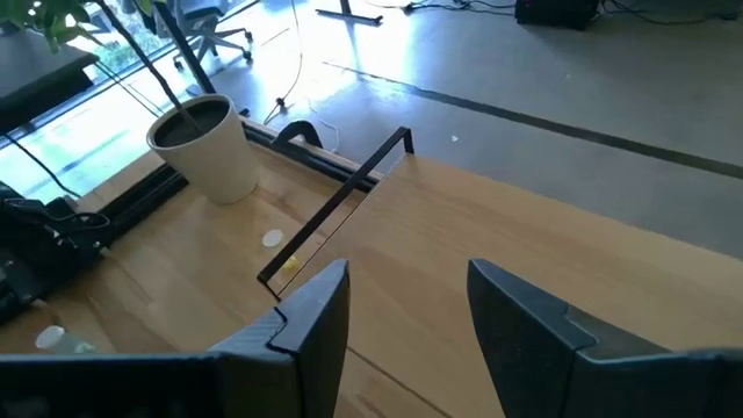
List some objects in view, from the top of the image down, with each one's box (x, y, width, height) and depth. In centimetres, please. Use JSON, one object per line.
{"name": "green potted plant", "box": [0, 0, 258, 203], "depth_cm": 51.4}
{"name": "white plant pot", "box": [146, 94, 112, 110], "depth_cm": 55.6}
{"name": "white round disc", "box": [262, 229, 21, 18], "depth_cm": 55.7}
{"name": "clear plastic bottle", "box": [36, 325, 60, 29], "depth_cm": 43.9}
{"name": "white round disc", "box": [36, 325, 29, 24], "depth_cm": 43.8}

